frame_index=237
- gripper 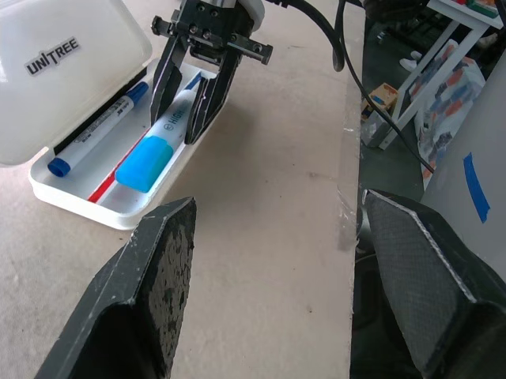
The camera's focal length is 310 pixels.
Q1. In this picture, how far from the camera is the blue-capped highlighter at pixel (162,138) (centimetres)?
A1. ~22.3 cm

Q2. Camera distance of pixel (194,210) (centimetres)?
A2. ~10.2 cm

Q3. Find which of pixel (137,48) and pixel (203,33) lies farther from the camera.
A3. Pixel (137,48)

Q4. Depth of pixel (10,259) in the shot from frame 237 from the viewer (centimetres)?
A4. ~17.9 cm

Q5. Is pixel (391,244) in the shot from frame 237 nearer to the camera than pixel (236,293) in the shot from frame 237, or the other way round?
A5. Pixel (391,244) in the shot from frame 237

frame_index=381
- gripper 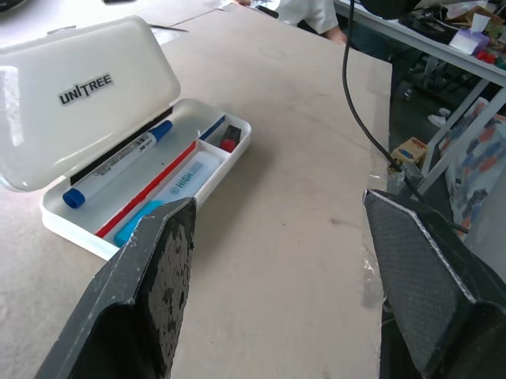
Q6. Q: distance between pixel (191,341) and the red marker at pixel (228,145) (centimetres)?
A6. ~17.7 cm

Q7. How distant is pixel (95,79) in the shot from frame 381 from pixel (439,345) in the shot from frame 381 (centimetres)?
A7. ~27.1 cm

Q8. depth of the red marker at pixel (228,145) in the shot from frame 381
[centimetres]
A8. ~29.7 cm

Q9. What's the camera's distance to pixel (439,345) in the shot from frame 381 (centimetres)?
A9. ~6.4 cm

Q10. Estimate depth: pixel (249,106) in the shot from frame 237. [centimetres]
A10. ~33.5 cm

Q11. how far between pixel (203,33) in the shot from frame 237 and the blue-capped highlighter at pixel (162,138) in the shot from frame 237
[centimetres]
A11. ~8.5 cm

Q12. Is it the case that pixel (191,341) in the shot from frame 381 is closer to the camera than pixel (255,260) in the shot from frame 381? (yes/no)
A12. Yes

